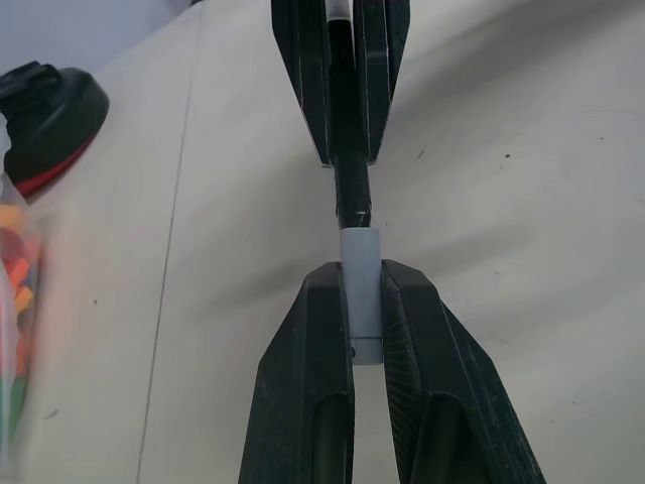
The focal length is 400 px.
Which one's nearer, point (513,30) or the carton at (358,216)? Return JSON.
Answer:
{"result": null}
Locate the marker and estimate the distance from the camera (cm). Return JSON.
Answer:
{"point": [352, 182], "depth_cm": 10.4}
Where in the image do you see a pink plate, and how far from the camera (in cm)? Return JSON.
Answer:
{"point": null, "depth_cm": null}
